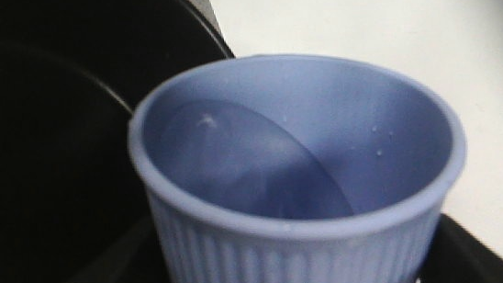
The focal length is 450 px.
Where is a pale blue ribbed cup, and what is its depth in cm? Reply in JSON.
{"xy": [296, 203], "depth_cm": 16.4}
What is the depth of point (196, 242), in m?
0.091
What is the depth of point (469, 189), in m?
0.368
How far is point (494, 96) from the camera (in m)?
0.354
